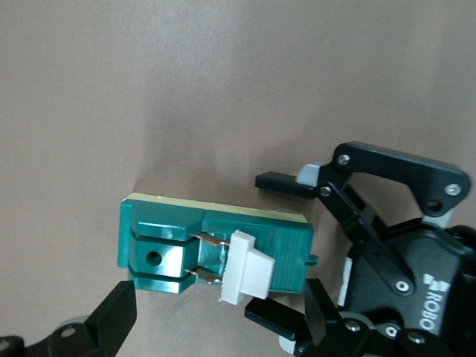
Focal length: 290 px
Q1. Does reaching the cream-white handle at column 246, row 272 mean moving the hand left or right? Return JSON.
A1. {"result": "right"}

Q2. Where is the cream-white handle at column 246, row 272 vertically relative to where my hand is pointing, in the wrist camera image (millimeters)? Return JSON. Use signs: + is up.
A2. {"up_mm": 12}

Q3. Estimate the distance from the camera to the cream-white handle at column 246, row 272. Report lengths in millimeters. Return JSON.
A3. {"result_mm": 151}

